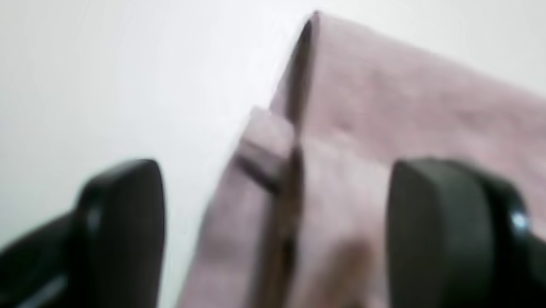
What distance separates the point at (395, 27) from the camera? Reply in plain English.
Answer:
That's 0.198 m.
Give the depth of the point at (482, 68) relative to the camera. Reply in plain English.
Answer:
About 0.199 m from the camera.
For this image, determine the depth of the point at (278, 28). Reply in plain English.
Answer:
Around 0.190 m.
